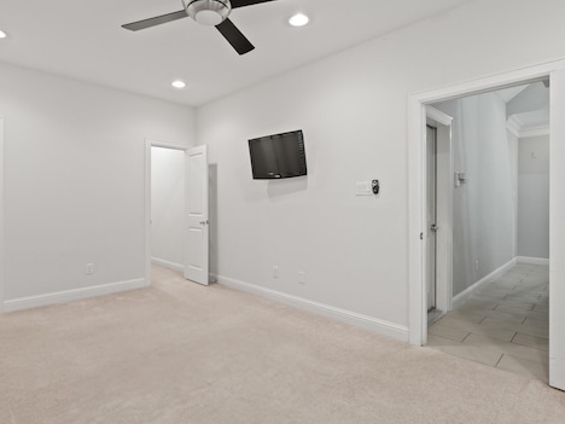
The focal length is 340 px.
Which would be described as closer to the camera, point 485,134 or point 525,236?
point 485,134

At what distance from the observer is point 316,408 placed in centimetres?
213

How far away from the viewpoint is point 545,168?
23.1ft

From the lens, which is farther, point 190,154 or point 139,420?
point 190,154

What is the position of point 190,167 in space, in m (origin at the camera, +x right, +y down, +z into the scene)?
(-1.45, -0.70, 5.22)

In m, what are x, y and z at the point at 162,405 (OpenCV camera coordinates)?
(-0.74, 1.17, 2.11)

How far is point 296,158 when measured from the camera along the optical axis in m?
3.88

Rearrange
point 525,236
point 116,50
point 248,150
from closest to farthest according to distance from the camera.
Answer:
point 116,50
point 248,150
point 525,236

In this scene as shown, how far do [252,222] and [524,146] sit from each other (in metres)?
6.13

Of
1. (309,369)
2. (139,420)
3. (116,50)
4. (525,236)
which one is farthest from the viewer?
(525,236)

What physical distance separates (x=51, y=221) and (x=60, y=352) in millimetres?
1840

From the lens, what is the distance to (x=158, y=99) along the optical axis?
4.92 metres

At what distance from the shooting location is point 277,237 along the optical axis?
425 cm

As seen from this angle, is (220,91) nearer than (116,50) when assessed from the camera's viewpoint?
No

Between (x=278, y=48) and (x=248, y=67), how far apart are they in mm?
588

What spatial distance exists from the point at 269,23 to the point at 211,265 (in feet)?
11.5

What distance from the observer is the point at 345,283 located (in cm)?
357

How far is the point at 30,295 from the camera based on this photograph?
12.5 ft

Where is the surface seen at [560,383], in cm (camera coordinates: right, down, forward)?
(177, 109, 240)

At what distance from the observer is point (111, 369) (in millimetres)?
2524

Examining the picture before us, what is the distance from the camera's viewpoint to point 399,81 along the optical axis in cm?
310

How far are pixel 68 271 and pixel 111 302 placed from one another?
0.68m

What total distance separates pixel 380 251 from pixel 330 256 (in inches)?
23.0
